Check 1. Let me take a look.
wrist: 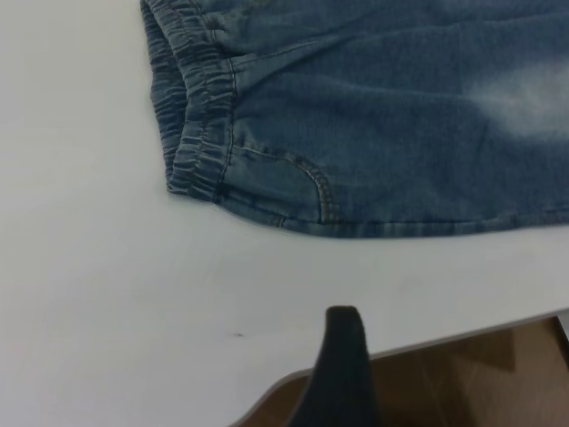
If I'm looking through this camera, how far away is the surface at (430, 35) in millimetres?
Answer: 451 mm, roughly.
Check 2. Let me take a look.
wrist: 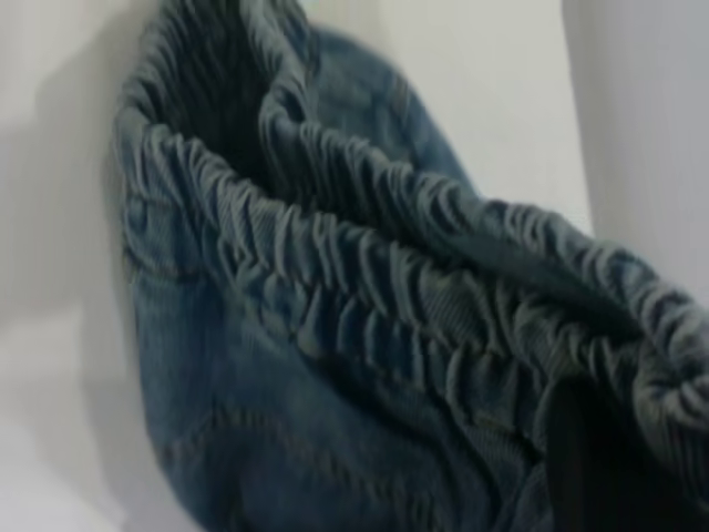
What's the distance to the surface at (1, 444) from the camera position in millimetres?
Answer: Its depth is about 278 mm.
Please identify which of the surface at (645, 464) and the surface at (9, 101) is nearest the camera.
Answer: I'd say the surface at (645, 464).
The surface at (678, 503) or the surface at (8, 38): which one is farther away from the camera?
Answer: That's the surface at (8, 38).
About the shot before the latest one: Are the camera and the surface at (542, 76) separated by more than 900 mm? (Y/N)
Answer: N
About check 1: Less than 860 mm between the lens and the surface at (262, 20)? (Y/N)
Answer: Y
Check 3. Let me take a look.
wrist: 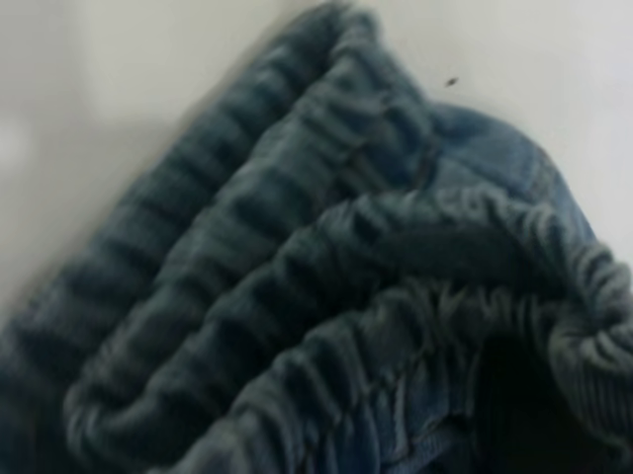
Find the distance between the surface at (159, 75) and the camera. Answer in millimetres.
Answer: Looks like 195 mm.
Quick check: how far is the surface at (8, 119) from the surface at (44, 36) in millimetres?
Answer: I get 26 mm.
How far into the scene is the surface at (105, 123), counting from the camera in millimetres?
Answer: Close to 189 mm.
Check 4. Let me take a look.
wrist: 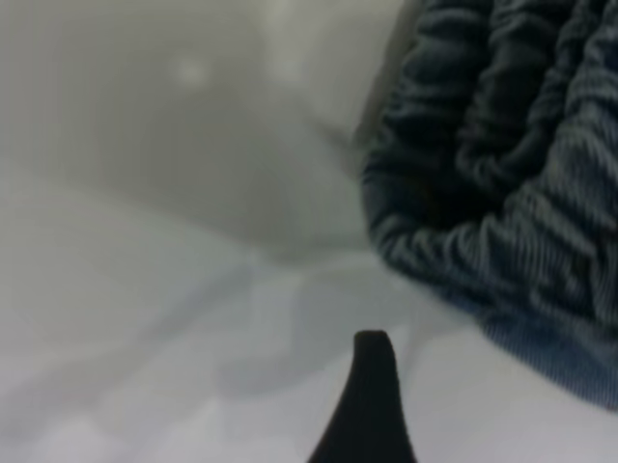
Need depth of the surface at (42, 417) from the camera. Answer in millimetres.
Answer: The surface at (42, 417) sits about 199 mm away.
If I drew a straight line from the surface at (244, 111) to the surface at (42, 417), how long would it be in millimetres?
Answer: Looks like 123 mm.
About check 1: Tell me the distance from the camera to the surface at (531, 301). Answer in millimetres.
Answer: Looks like 377 mm.
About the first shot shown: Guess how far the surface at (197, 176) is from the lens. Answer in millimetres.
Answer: About 411 mm.
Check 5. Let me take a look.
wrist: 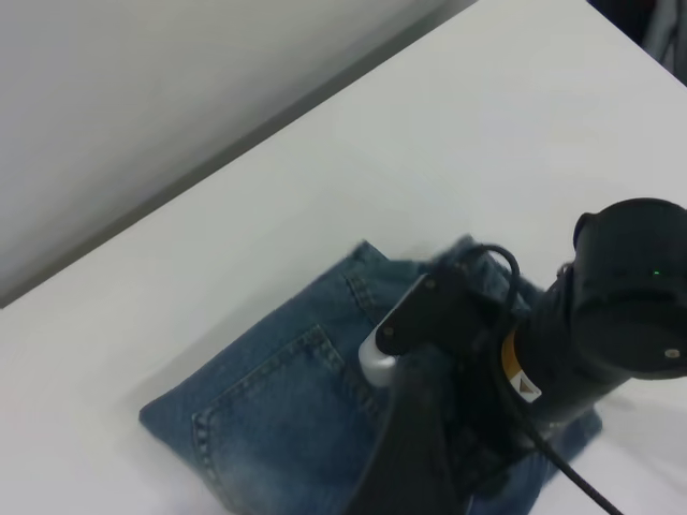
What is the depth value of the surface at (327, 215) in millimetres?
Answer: Estimated at 544 mm.
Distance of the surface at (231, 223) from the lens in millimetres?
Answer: About 536 mm.
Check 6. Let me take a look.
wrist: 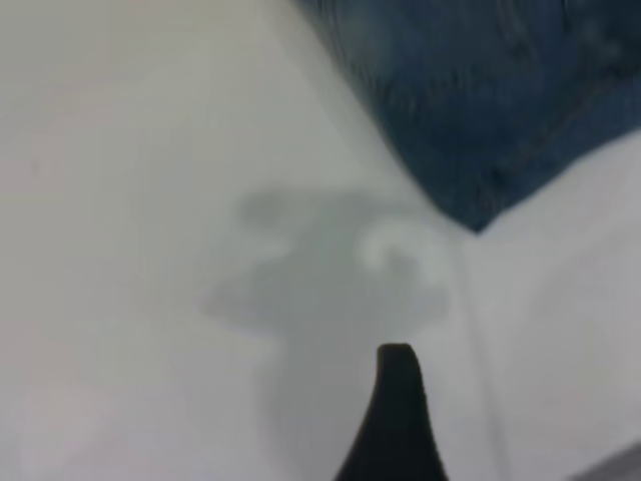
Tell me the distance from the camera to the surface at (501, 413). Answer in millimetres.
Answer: Around 412 mm.
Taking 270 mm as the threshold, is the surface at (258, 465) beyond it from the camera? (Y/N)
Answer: Y
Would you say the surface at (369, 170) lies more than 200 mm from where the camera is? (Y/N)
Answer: Y
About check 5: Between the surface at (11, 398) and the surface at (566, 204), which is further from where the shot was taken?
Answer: It's the surface at (566, 204).
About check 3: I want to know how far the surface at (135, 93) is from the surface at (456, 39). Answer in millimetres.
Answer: Approximately 126 mm.
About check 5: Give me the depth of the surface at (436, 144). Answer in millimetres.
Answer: 571 mm, roughly.
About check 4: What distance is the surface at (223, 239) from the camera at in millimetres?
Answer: Estimated at 205 mm.
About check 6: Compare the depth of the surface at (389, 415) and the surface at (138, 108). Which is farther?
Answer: The farther one is the surface at (138, 108).
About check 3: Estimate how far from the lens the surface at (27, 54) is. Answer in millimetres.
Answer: Roughly 174 mm from the viewpoint.
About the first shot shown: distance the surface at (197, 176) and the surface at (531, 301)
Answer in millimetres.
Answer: Close to 249 mm.
